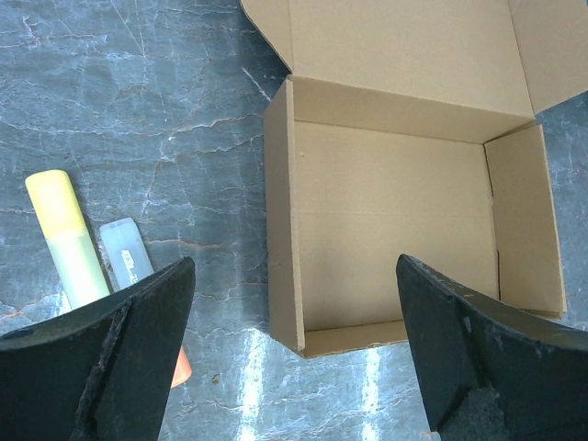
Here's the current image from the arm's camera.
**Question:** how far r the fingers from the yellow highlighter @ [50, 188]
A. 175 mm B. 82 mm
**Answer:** A. 175 mm

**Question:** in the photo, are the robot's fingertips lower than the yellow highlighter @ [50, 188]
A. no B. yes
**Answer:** B. yes

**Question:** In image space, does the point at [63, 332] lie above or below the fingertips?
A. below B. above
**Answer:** A. below

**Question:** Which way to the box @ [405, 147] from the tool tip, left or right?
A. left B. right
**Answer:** B. right

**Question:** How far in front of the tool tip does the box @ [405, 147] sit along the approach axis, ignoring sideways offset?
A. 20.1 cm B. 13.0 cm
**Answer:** A. 20.1 cm

